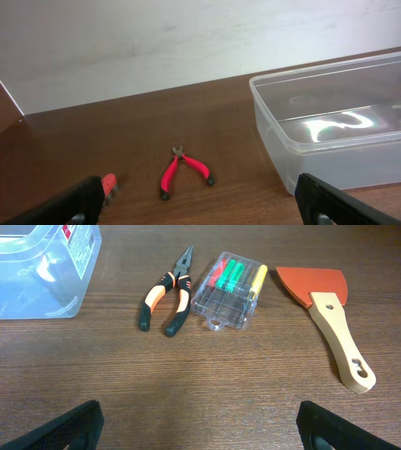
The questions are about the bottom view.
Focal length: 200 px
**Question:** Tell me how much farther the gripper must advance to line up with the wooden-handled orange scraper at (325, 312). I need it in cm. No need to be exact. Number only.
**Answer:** 16

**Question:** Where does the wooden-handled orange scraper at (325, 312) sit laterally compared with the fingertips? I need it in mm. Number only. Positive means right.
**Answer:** +152

